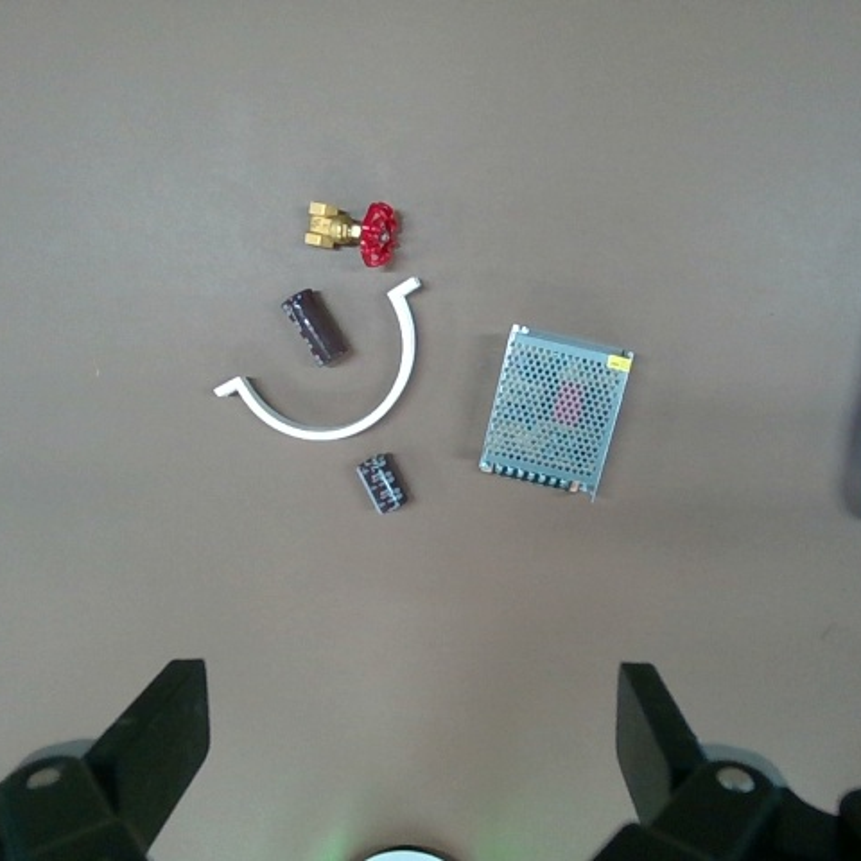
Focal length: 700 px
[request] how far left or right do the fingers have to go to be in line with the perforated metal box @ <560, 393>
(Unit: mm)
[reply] Best guess: 95 mm to the right.
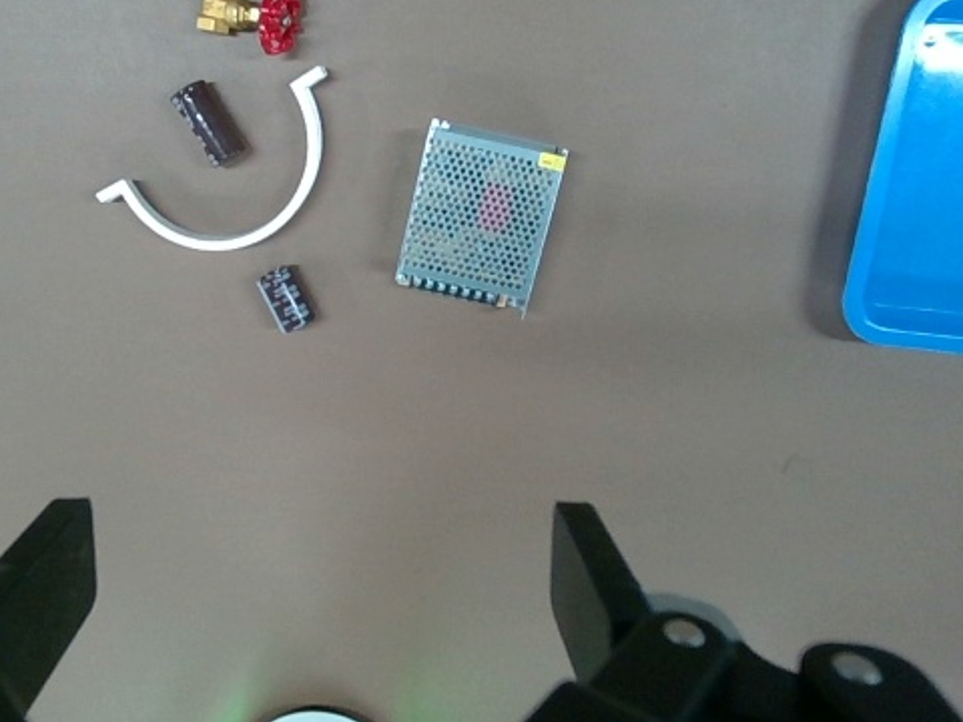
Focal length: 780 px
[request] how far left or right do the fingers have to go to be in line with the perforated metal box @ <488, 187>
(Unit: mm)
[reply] Best guess: 94 mm to the right.
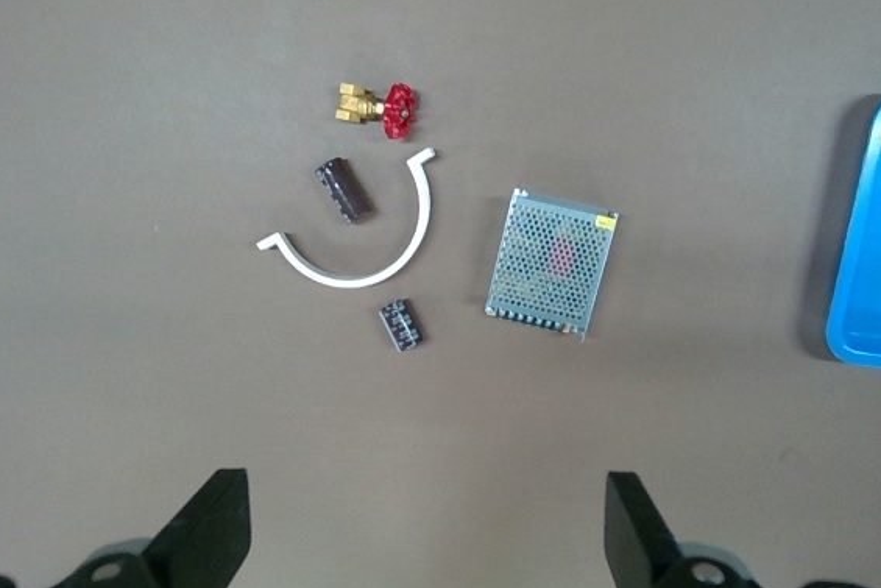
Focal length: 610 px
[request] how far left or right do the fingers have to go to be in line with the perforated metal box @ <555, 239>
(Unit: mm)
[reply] Best guess: 96 mm to the right.
